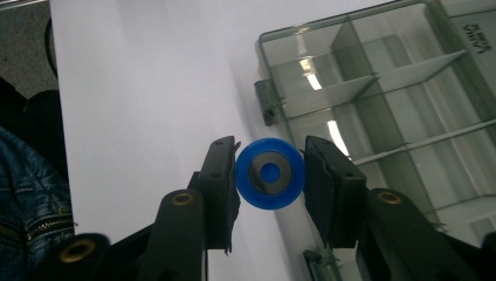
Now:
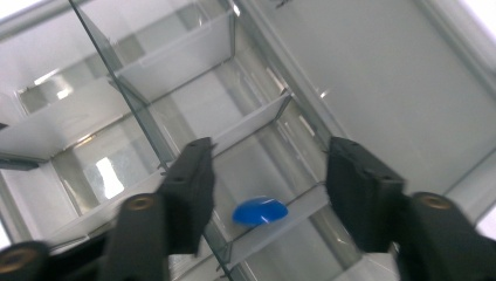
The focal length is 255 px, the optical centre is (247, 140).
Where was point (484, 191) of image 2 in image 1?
out of view
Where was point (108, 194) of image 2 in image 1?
hidden
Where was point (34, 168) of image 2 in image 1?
[268, 125]
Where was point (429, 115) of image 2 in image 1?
out of view
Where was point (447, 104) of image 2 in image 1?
out of view
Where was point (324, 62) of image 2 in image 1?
out of view
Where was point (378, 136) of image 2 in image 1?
out of view
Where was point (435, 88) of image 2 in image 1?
out of view
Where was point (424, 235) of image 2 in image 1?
on the gripper
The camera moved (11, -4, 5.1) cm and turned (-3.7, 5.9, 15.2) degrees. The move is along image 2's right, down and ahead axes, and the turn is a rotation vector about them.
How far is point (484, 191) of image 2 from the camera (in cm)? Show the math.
Same point in image 1: out of view, so can't triangulate
Estimated depth: about 14.7 cm
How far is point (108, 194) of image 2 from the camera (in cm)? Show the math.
Same point in image 1: hidden, so can't triangulate
Estimated depth: about 14.4 cm
